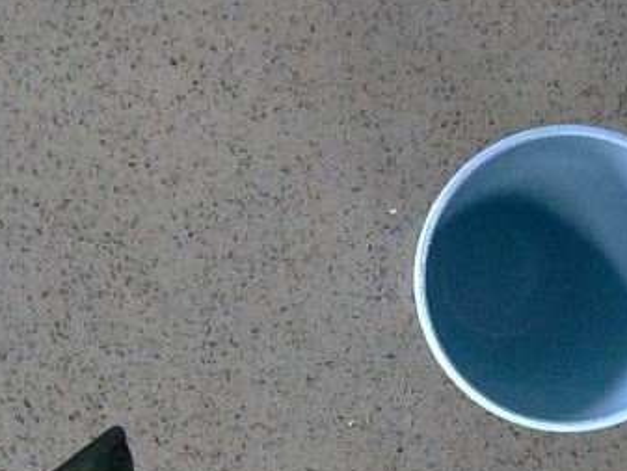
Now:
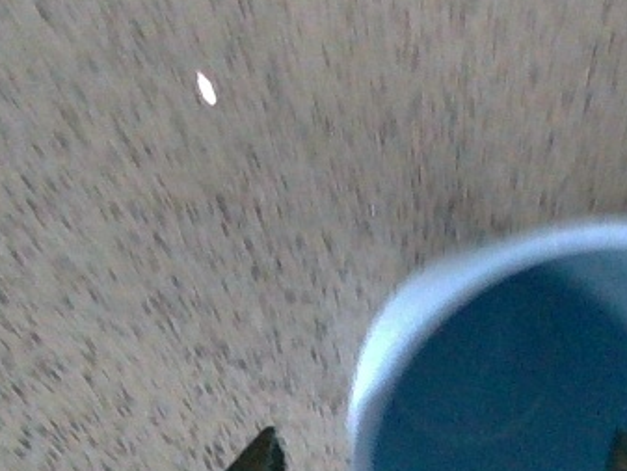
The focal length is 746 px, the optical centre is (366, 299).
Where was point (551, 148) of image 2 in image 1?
out of view
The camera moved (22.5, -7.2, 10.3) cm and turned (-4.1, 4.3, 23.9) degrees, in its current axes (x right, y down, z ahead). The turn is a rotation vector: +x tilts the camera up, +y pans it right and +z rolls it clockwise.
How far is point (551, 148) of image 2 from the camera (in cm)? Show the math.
Same point in image 1: out of view, so can't triangulate
Estimated depth ≈ 20.9 cm
